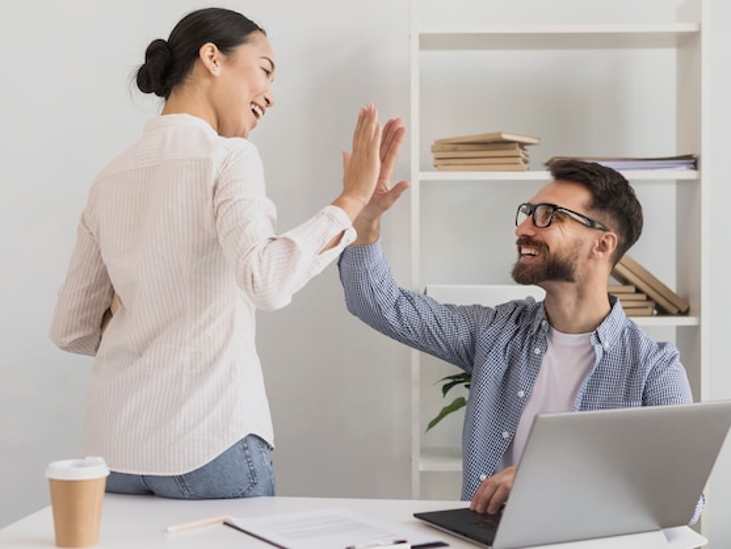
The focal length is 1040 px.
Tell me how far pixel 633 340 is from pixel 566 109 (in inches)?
38.8

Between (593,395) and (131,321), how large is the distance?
1037mm

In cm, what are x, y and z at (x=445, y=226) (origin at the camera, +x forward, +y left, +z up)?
(307, -24, 14)

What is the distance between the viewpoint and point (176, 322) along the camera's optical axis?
1.66 meters

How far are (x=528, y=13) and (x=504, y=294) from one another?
0.87 metres

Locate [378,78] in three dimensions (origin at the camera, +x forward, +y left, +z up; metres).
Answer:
(3.07, -0.04, 0.58)

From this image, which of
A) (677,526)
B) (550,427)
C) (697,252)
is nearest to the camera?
(550,427)

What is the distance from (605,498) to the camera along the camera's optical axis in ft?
4.56

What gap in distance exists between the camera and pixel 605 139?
3.03 meters

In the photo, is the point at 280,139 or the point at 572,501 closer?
the point at 572,501

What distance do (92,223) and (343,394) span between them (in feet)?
4.66

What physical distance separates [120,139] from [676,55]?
1649 mm

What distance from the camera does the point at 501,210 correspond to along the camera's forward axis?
121 inches

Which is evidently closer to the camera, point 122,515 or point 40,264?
point 122,515

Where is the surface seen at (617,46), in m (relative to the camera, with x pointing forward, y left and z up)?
(2.95, -0.71, 0.64)

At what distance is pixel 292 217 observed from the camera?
3095mm

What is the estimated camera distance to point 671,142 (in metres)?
3.03

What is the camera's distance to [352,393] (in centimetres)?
309

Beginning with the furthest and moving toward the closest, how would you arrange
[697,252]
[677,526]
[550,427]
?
[697,252], [677,526], [550,427]

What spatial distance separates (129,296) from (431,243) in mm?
1482

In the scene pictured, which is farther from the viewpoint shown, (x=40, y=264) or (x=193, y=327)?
(x=40, y=264)

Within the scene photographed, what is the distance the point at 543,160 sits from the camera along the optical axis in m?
3.04

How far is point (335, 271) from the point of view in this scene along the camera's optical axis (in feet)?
10.1
